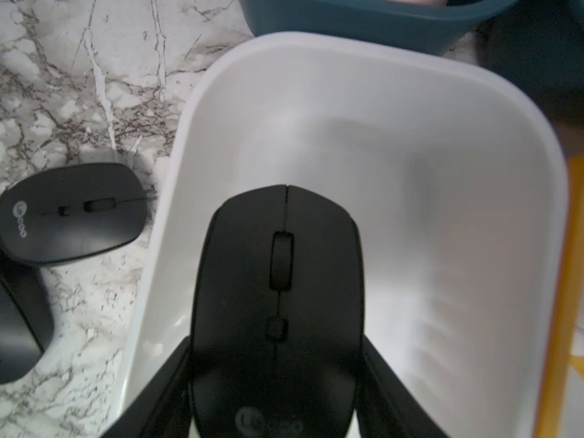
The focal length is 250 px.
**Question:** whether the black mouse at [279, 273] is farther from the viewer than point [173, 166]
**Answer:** no

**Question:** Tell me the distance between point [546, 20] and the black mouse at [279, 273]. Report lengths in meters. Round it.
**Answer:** about 0.18 meters

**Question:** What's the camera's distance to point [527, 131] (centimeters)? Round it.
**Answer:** about 11 centimeters

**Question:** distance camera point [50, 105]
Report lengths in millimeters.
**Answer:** about 177 millimeters

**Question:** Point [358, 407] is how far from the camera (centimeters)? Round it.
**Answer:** about 7 centimeters

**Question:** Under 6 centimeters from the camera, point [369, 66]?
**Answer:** no

